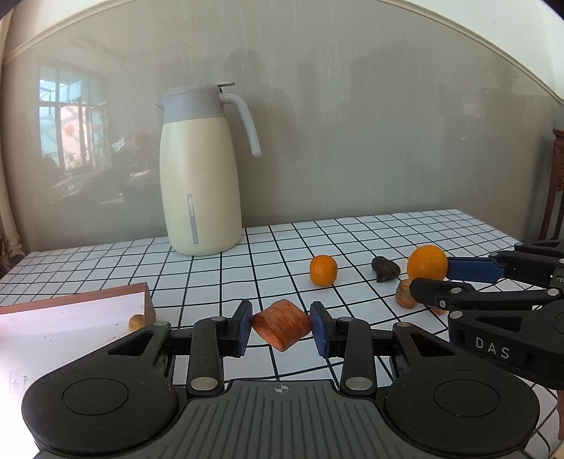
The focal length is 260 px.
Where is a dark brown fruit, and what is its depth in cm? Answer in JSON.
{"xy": [385, 269], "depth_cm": 32.4}
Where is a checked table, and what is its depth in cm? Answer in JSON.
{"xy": [225, 282], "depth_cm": 34.6}
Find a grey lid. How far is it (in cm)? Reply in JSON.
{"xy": [194, 105], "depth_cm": 33.4}
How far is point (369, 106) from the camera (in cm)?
50.3
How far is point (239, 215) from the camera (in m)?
0.449
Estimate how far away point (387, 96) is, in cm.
49.9
